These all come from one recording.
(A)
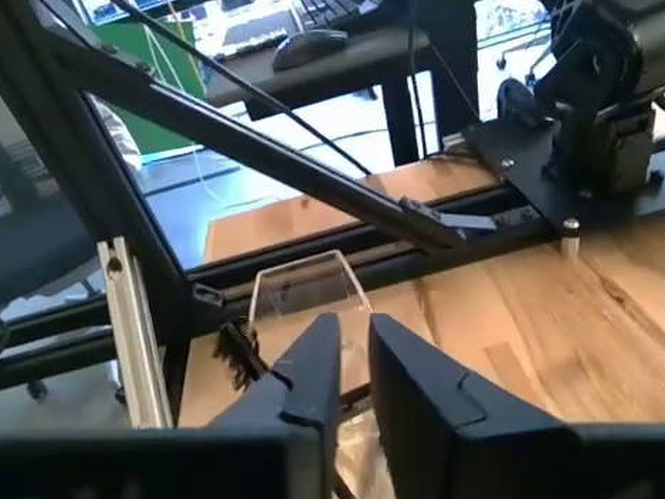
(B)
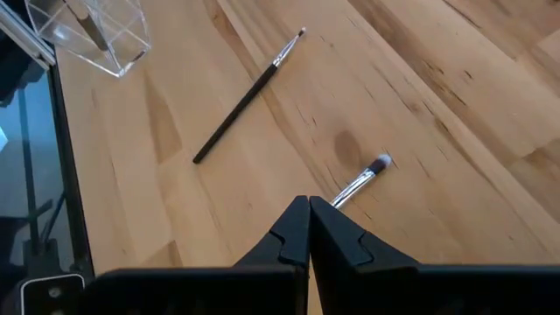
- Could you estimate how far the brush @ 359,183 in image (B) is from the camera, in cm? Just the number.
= 18.1
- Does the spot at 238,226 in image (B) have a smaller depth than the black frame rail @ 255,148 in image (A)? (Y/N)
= Y
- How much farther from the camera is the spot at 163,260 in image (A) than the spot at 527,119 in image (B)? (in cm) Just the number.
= 16.1
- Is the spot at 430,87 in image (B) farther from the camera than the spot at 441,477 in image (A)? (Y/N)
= Y
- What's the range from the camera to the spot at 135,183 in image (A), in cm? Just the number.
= 29.5
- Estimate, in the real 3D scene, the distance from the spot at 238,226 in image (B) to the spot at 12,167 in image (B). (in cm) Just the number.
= 33.8
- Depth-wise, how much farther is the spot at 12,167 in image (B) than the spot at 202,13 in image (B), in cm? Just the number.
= 6.5
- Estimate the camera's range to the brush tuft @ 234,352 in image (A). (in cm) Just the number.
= 33.9
